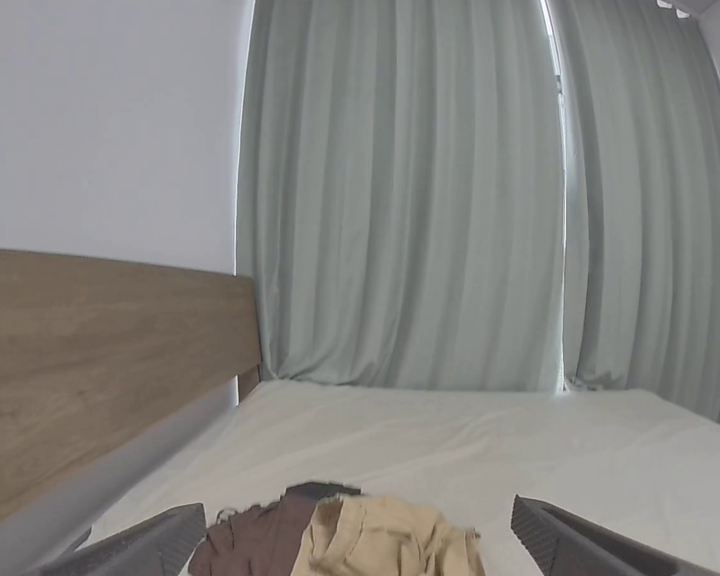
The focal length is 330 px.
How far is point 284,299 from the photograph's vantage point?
146.8 cm

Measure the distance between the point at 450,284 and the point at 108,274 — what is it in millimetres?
1269

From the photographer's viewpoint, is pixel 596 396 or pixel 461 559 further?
pixel 596 396

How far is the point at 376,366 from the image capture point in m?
1.437

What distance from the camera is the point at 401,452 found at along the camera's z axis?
796 mm

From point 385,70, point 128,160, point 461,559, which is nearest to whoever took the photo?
point 461,559

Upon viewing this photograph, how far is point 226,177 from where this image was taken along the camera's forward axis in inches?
54.04

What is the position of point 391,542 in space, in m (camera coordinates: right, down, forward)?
(0.040, 0.302, 0.322)

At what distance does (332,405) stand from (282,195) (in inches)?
36.81

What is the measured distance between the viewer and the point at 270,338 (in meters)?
1.440

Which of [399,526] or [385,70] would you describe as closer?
[399,526]

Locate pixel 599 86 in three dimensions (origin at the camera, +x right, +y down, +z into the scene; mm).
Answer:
(1213, -1082, 1365)

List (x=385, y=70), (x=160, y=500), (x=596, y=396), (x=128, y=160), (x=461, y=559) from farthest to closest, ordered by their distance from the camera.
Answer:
1. (x=385, y=70)
2. (x=596, y=396)
3. (x=128, y=160)
4. (x=160, y=500)
5. (x=461, y=559)

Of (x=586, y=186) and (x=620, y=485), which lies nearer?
(x=620, y=485)

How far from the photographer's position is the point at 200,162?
1.143 metres

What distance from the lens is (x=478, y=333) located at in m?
1.445

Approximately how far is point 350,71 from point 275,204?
73.5 centimetres

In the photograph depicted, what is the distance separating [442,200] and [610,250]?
2.785ft

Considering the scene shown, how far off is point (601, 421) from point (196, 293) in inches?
58.00

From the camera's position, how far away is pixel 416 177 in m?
1.467

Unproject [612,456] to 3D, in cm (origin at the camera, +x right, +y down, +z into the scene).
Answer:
(72.1, 44.5, 71.3)

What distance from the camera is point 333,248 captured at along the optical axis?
57.34 inches

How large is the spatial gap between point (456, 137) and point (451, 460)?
52.88 inches
